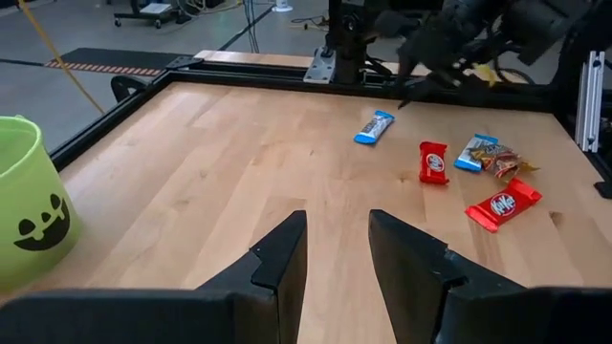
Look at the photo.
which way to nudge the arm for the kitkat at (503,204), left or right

right

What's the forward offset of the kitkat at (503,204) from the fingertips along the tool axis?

around 22.7 centimeters

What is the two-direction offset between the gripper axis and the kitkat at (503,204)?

21.5 centimeters to the right; 9.9 centimeters down

